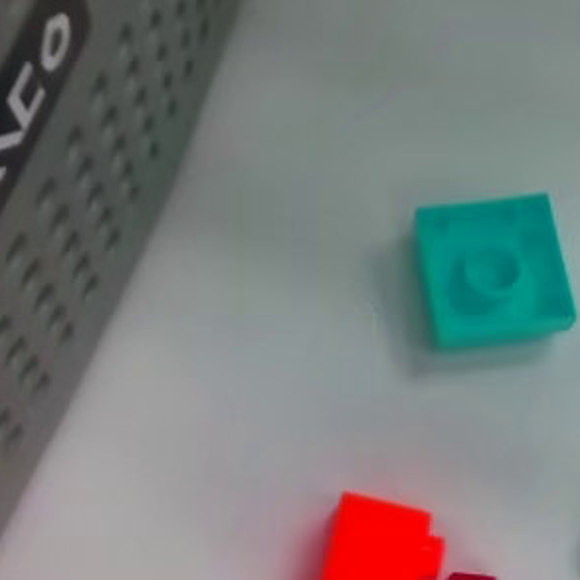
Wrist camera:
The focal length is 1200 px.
the teal block real width (inches): 1.3
the teal block camera distance (inches): 10.7
